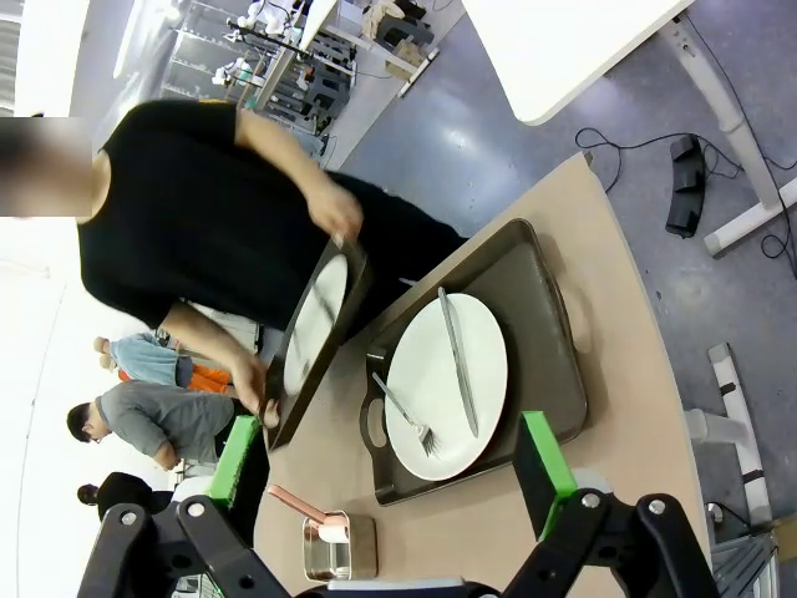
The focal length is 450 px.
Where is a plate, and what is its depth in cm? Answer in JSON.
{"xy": [421, 379], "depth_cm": 66.3}
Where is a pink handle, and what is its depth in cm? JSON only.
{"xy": [280, 491], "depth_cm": 71.0}
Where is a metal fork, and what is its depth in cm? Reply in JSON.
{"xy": [425, 432], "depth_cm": 61.9}
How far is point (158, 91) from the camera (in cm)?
494.4
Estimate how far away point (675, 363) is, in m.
1.138
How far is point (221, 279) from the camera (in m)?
0.828
